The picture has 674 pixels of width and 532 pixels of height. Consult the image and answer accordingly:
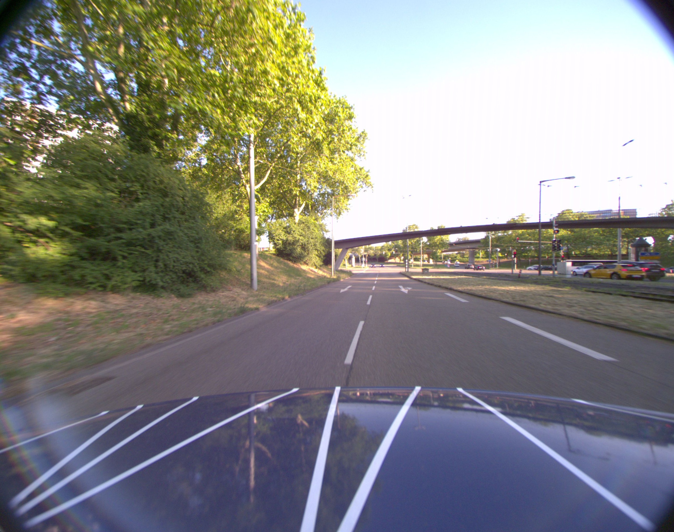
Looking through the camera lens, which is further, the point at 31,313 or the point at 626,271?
the point at 626,271

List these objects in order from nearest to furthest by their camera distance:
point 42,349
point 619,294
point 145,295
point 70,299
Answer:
point 42,349 → point 70,299 → point 145,295 → point 619,294

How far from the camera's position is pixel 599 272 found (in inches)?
815

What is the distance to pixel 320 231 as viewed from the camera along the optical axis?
31.6 metres

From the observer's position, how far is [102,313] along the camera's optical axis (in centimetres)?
639

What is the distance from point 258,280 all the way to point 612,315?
50.2ft

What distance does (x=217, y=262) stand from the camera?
9968 millimetres

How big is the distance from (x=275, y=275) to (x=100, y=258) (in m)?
11.1

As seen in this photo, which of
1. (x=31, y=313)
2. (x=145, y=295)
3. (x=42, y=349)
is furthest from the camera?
(x=145, y=295)

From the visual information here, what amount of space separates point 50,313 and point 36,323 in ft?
1.48

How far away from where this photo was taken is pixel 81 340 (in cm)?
505

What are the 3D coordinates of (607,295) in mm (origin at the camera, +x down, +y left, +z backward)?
(1051, -10542, -9271)

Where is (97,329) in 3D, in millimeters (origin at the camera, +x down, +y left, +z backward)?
(1443, 5740, -5648)

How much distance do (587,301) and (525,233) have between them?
87.3 m

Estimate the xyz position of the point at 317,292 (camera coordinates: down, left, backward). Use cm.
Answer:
(156, 132, -1531)

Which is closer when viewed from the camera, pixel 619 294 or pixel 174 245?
pixel 174 245

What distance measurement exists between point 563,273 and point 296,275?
23.8 metres

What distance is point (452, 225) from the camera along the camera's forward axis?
36.3 metres

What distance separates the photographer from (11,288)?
588cm

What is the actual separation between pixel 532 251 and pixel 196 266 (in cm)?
9312

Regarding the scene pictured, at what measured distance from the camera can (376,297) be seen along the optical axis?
1197cm

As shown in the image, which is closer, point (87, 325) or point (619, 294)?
point (87, 325)

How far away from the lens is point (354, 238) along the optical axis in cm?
3947
